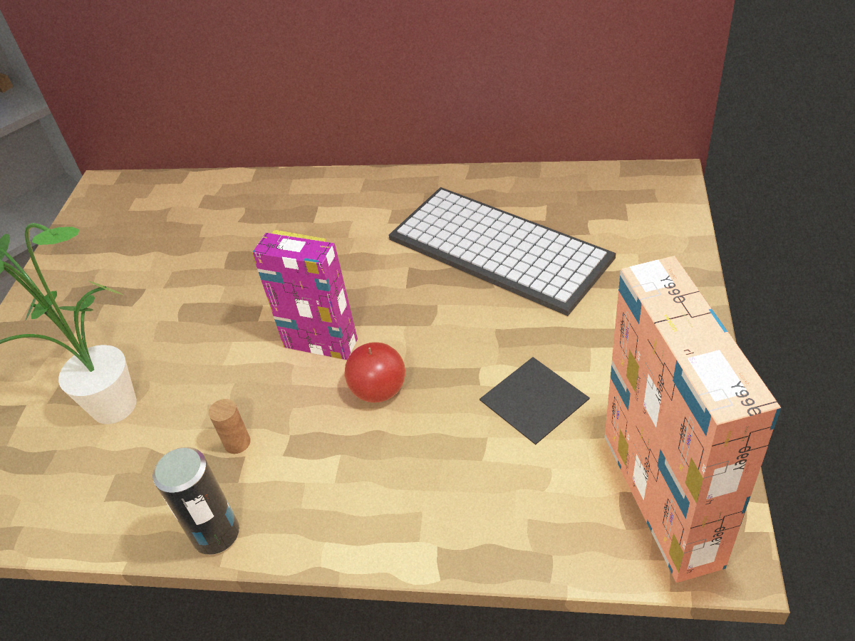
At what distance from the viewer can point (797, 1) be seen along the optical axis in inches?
110.22

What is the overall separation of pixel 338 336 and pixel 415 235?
0.237 metres

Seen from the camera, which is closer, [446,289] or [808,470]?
[446,289]

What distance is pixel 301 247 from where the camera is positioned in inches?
38.08

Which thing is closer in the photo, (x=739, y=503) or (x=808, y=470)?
(x=739, y=503)

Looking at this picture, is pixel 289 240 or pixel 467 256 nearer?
pixel 289 240

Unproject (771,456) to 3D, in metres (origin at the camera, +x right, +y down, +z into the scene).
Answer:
(0.667, 0.263, 1.600)

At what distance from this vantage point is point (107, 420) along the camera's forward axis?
1025mm

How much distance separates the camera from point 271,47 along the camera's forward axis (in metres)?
1.220

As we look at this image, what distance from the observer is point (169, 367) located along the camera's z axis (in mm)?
1089

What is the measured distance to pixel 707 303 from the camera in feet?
2.340

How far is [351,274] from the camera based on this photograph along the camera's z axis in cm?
117.9

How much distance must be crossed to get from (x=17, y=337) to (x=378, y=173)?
635mm

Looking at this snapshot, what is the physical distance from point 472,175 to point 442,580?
2.240ft

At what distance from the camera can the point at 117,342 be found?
1.132m

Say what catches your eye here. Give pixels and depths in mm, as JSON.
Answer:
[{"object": "keyboard", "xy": [504, 249], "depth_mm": 1157}, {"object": "cylinder", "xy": [229, 426], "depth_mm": 945}]

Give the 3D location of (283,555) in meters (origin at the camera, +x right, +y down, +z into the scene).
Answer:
(-0.154, 0.252, 0.883)

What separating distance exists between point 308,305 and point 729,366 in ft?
1.718
